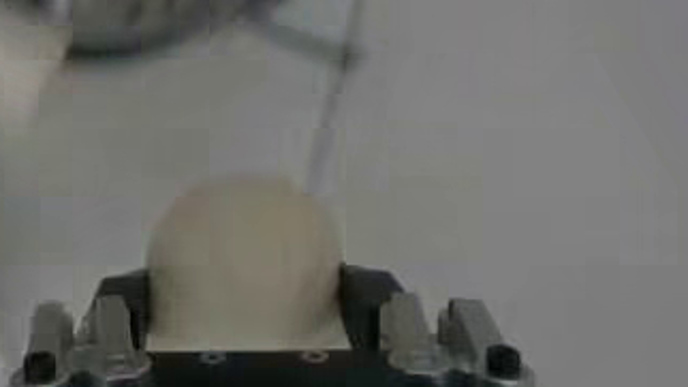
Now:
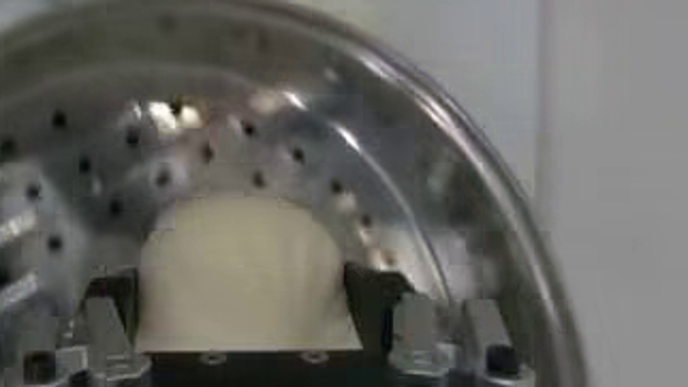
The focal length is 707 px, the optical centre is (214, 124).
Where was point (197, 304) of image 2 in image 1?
moved
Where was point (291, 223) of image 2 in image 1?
moved
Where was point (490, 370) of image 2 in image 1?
on the gripper
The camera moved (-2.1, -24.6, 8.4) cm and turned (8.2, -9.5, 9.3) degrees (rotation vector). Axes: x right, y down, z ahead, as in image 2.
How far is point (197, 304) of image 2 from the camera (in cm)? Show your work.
Same point in image 1: it moved, so can't triangulate
Depth: about 22.6 cm
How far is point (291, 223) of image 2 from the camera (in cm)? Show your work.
Same point in image 1: it moved, so can't triangulate
Depth: about 23.9 cm
